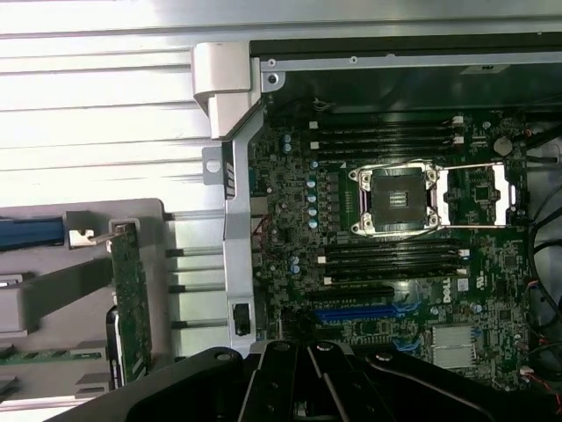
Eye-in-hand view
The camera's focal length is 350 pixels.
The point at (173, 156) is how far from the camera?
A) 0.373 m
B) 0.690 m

A) 0.373 m

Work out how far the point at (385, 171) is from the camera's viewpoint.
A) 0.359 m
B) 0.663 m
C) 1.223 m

A) 0.359 m

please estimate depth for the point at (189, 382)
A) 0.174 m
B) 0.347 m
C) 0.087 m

C) 0.087 m

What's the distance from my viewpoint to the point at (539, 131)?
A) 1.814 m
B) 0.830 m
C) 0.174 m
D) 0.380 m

D) 0.380 m

